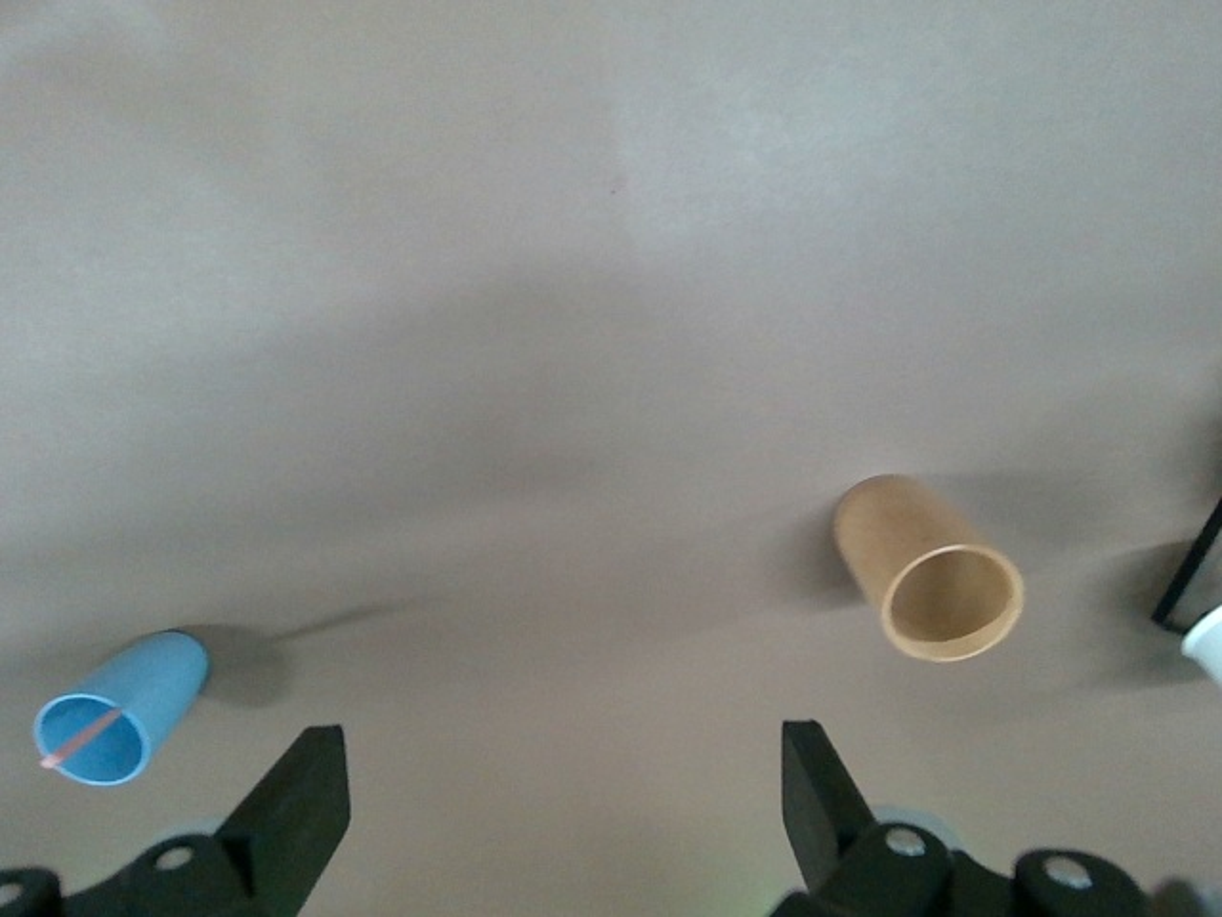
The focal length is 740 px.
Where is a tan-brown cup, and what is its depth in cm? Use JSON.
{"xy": [944, 591], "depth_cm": 50.6}
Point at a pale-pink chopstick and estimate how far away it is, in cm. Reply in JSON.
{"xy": [111, 715], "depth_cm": 54.4}
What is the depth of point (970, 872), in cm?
10.3
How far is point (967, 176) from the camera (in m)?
0.48
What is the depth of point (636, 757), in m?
0.64
